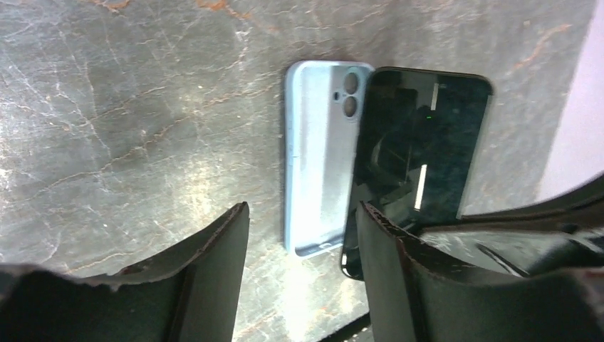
How far away from the viewer does the spot at pixel x=375, y=210 sit? Give it in mm.
approx. 134 mm

Distance of the spot at pixel x=170, y=26 from camera < 290 mm?
yes

closest to cam between the spot at pixel x=437, y=184 and the pale blue phone case seen at x=320, y=157?
the spot at pixel x=437, y=184

What's the distance between the pale blue phone case seen at x=320, y=157 and the spot at pixel x=437, y=184? Give it in mm.
approx. 89 mm

How far from the camera would you say the black phone seen at x=420, y=157 is? Give it in mm.
approx. 188 mm

Tell me how much more distant the spot at pixel x=215, y=144 is than the spot at pixel x=146, y=274. Give it in mm.
approx. 121 mm

